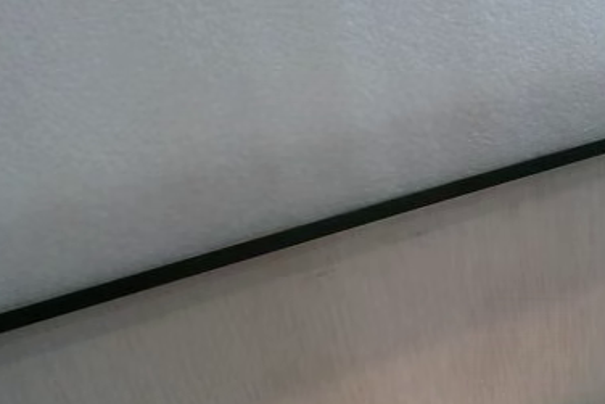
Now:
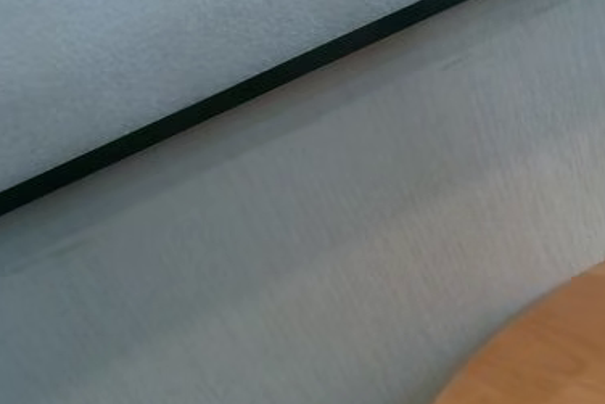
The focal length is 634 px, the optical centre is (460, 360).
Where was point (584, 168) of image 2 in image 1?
[442, 376]
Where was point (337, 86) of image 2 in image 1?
[187, 288]
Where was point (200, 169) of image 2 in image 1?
[16, 358]
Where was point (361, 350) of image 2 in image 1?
out of view
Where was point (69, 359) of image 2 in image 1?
out of view
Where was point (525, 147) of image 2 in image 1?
[383, 355]
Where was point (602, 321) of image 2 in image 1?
out of view
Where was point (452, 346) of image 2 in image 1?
out of view
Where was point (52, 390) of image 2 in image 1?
out of view
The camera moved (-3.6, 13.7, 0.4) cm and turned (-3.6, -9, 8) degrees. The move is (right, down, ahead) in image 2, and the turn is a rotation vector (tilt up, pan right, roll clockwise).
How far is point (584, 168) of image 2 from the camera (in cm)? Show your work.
In image 1: (442, 376)
Lens distortion: small
Corrected for the turn = (442, 376) rotated by (3.6, 9, -8) degrees = (541, 332)
Parallax in y = 332 − 168 = 164 px
Pixels from centre = 332 − 360 = -28 px
Depth = (focal length × move down − pixels from centre × move ahead) / parallax = (634 × 13.7 − (-28) × 0.4) / 164 = (8685.8 − (-11.2)) / 164 = 8697 / 164 = 53.0 cm
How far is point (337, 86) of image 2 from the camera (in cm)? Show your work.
In image 1: (187, 288)
Lens distortion: small
Corrected for the turn = (187, 288) rotated by (3.6, 9, -8) degrees = (287, 283)
Parallax in y = 283 − 86 = 197 px
Pixels from centre = 283 − 360 = -77 px
Depth = (focal length × move down − pixels from centre × move ahead) / parallax = (634 × 13.7 − (-77) × 0.4) / 197 = (8685.8 − (-30.8)) / 197 = 8716.6 / 197 = 44.2 cm
